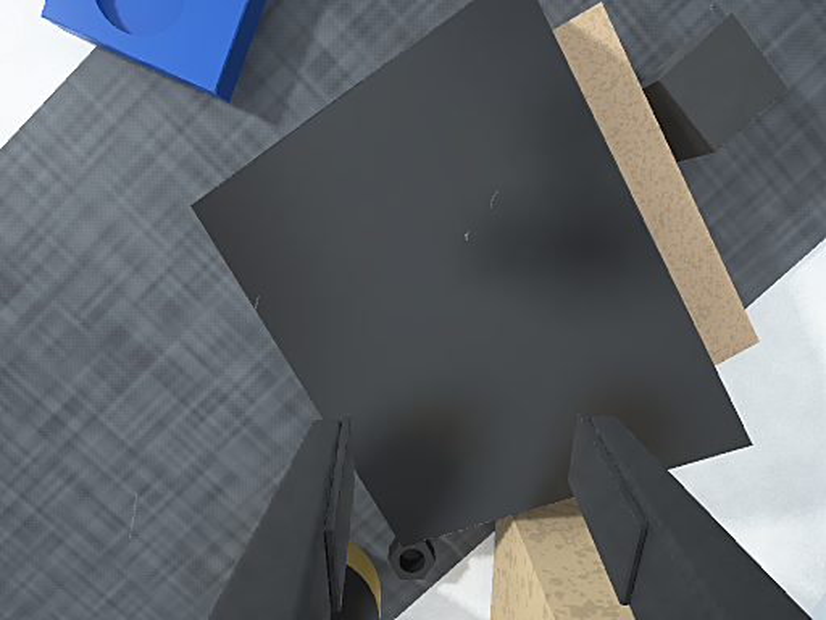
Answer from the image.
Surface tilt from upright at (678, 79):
90 degrees
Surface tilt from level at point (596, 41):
0 degrees
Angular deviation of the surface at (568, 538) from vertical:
0 degrees
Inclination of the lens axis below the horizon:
81 degrees
